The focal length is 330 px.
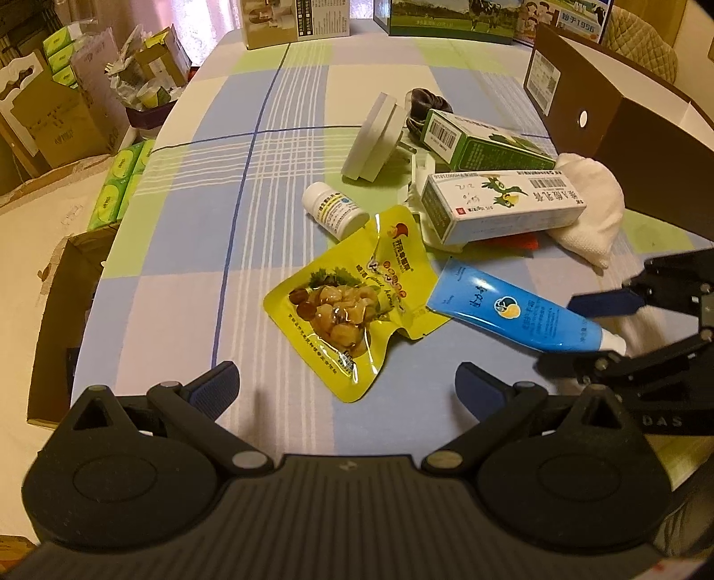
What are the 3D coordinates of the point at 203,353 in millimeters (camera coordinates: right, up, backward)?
(-93, -44, -196)

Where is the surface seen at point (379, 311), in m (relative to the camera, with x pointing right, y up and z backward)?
(0.018, -0.016, -0.192)

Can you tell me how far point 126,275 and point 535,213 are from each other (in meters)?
0.308

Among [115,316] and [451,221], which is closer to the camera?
[451,221]

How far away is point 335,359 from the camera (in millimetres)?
188

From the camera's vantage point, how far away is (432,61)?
41.7 cm

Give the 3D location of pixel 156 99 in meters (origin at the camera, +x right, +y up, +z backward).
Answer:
(-0.586, 0.565, -0.782)

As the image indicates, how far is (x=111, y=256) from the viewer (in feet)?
0.779

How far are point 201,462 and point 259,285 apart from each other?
17.3cm

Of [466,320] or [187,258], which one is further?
[187,258]

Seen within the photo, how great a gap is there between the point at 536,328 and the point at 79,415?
0.728 ft

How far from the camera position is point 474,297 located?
0.201 meters

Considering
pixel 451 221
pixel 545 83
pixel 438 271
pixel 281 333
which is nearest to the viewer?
pixel 451 221

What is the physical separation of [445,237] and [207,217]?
7.38 inches

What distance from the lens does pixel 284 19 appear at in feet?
1.368

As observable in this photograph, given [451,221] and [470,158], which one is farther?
[470,158]

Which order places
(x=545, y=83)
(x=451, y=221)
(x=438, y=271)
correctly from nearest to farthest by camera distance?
(x=451, y=221) → (x=438, y=271) → (x=545, y=83)

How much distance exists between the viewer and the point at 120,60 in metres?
0.667

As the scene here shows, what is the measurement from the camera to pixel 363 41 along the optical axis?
1.506 feet

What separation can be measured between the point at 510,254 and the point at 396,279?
98mm

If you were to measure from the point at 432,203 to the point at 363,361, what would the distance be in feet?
0.342

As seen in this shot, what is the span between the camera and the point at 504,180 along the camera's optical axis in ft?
0.653

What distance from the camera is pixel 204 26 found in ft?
3.481
